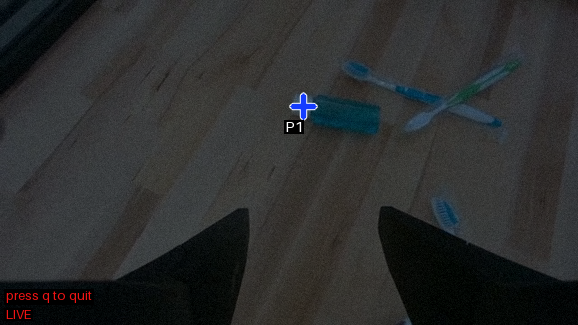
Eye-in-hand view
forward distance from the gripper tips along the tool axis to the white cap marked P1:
209 millimeters
